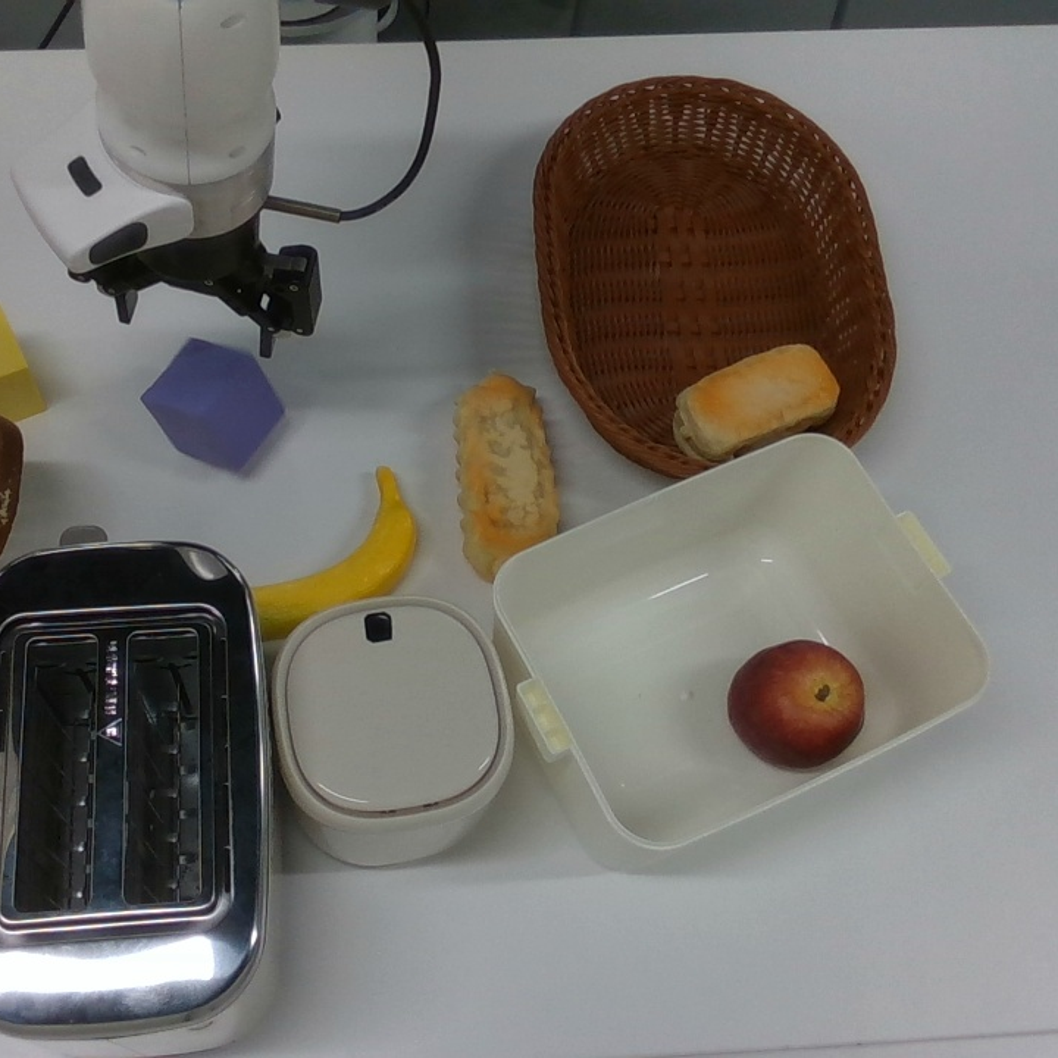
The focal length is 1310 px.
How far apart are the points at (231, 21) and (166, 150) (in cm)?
8.7
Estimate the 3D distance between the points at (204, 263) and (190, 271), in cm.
1.1
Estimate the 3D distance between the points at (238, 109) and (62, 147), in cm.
10.7
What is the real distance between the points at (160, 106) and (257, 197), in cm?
10.0
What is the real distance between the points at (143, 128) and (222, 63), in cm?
6.2
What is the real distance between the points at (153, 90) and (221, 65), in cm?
3.3
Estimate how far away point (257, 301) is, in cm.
78.1
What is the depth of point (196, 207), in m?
0.647
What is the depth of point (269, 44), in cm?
57.6
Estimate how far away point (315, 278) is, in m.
0.776
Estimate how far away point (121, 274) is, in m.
0.782
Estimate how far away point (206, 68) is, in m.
0.557
